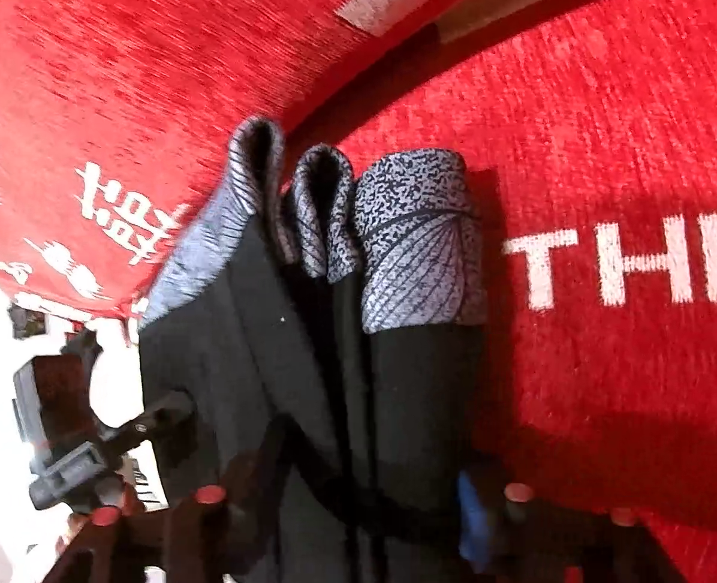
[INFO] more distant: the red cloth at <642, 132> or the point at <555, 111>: the point at <555, 111>
